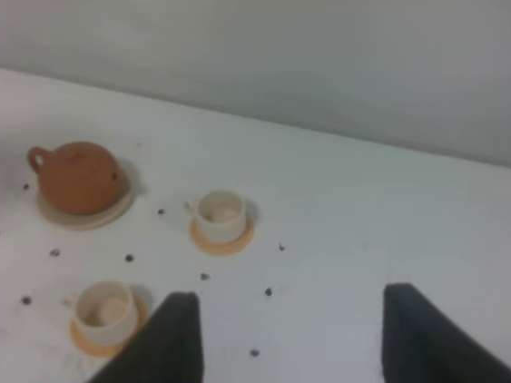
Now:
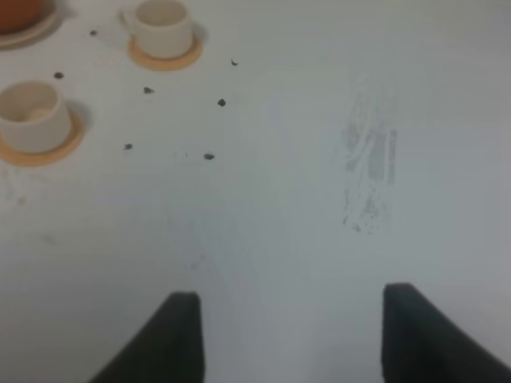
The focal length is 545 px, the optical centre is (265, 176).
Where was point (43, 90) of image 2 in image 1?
[117, 289]
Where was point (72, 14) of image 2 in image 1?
[144, 190]
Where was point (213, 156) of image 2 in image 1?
[259, 352]
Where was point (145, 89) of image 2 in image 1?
[202, 275]
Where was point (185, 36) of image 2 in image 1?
[239, 226]
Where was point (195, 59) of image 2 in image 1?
[247, 242]
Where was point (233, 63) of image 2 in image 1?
[281, 248]
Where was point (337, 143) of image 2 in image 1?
[370, 344]
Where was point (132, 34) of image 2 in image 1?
[194, 216]
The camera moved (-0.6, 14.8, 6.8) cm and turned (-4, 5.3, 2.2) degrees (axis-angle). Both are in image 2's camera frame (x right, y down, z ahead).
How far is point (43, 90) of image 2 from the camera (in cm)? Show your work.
Same point in image 1: (117, 289)
Lens distortion: small
Without the rotation = (117, 289) rotated by (4, -5.3, -2.2) degrees = (67, 259)
Disparity in y = 259 - 90 = 169 px
Pixels from centre = 259 - 176 = 83 px
Depth = (focal length * move down - pixels from centre * move ahead) / disparity = (545 * 14.8 - 83 * 6.8) / 169 = (8066 - 564.4) / 169 = 7501.6 / 169 = 44.4 cm
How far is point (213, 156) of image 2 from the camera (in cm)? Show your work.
Same point in image 1: (259, 352)
Lens distortion: small
Without the rotation = (259, 352) rotated by (4, -5.3, -2.2) degrees = (215, 313)
Disparity in y = 313 - 156 = 157 px
Pixels from centre = 313 - 176 = 137 px
Depth = (focal length * move down - pixels from centre * move ahead) / disparity = (545 * 14.8 - 137 * 6.8) / 157 = (8066 - 931.6) / 157 = 7134.4 / 157 = 45.4 cm
